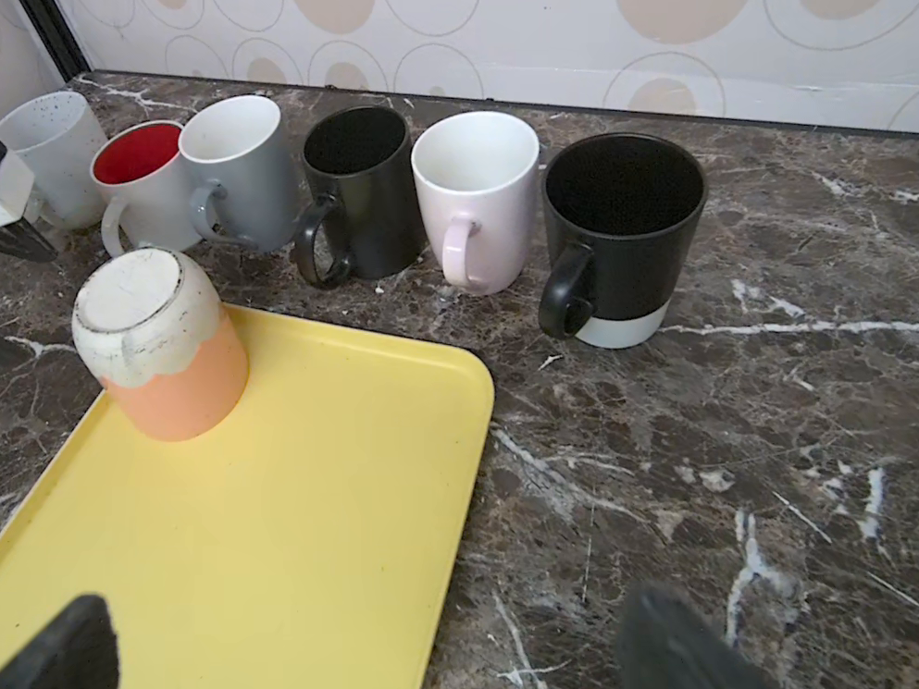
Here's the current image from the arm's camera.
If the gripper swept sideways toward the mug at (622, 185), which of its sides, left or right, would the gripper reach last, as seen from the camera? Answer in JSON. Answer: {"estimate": "right"}
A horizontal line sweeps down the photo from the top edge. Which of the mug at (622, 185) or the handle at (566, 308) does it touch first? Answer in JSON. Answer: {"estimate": "the mug"}
